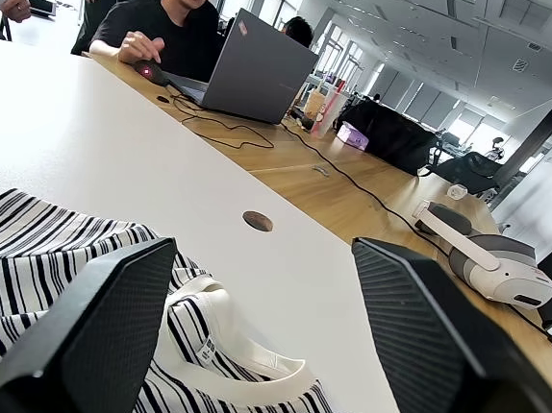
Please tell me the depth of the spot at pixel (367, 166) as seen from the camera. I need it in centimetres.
107.2 centimetres.

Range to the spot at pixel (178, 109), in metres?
0.687 metres.

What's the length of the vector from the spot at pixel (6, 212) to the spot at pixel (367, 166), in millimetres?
1011 millimetres.

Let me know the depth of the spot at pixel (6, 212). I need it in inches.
9.5 inches.

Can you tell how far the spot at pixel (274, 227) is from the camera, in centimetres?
42.1 centimetres.

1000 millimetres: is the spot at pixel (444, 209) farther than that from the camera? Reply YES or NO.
NO.

